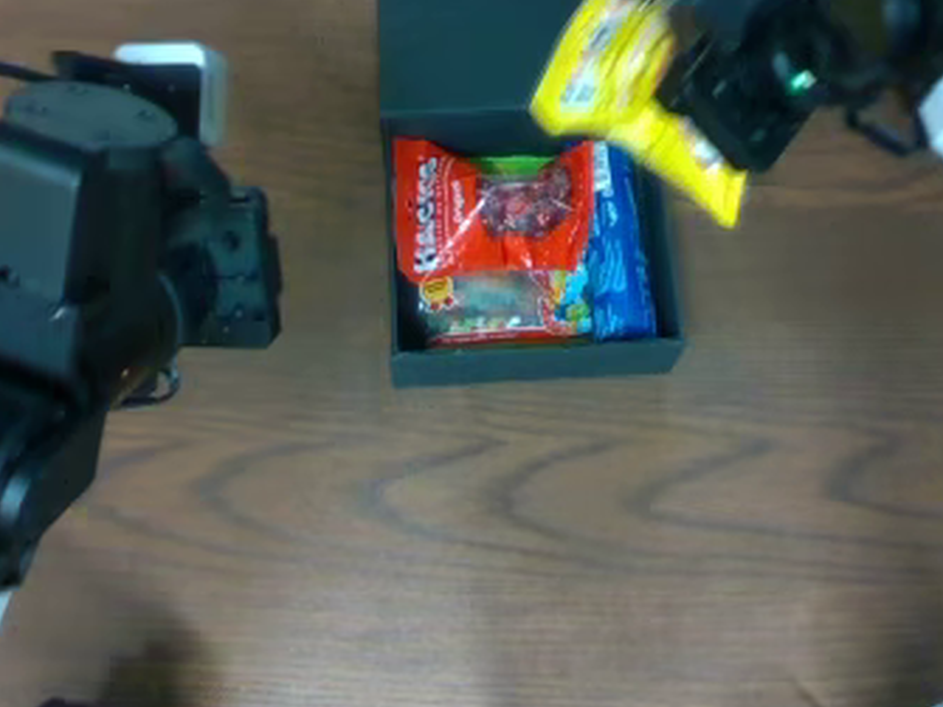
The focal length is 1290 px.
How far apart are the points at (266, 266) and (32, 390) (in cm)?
14.9
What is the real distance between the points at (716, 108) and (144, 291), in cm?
28.9
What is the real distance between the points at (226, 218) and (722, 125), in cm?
24.6
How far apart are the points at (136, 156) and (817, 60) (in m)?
0.324
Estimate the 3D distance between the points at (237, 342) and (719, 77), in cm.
26.3
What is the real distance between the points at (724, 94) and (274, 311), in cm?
24.3
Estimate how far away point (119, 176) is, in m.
0.427
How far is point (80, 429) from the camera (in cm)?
42.3
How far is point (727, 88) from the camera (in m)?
0.627
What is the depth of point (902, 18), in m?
0.478
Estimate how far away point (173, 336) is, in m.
0.517
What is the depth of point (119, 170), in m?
0.426
